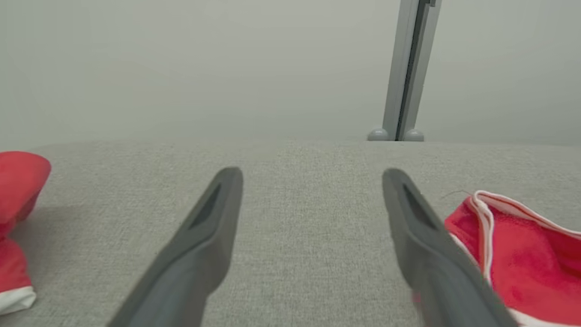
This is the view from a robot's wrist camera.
point-to-point distance the spot at [488, 230]–the spot at [372, 317] (mm) = 83
range the spot at [537, 247] to the spot at [171, 312] (mm) = 210
the spot at [253, 117] distance from the spot at [444, 196] (mm) = 445
the spot at [444, 196] range from camera (mm) = 302
more remote of the spot at [253, 117] and the spot at [488, 230] = spot at [253, 117]
more distant: the spot at [111, 187] or the spot at [372, 317] = spot at [111, 187]
camera range to the spot at [171, 312] (mm) = 69
